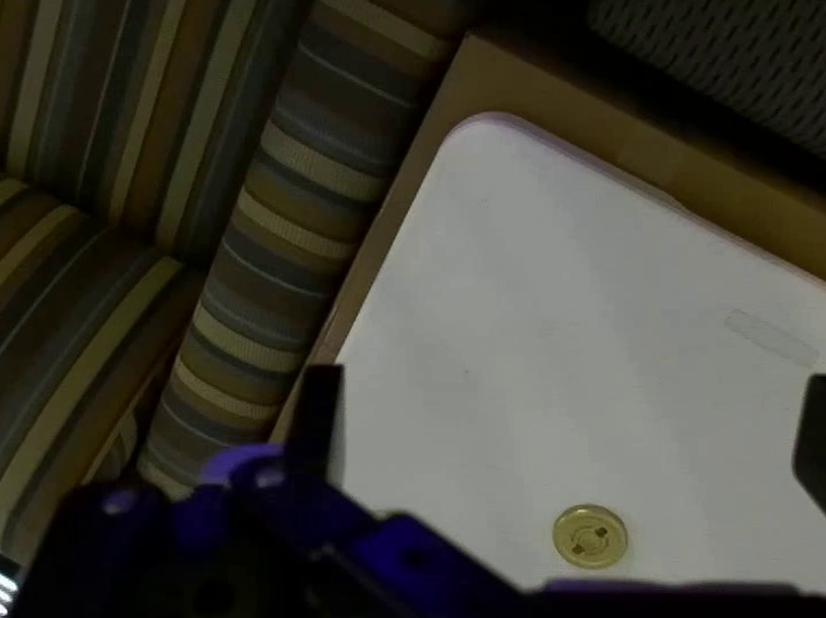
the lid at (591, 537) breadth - 6.8 cm
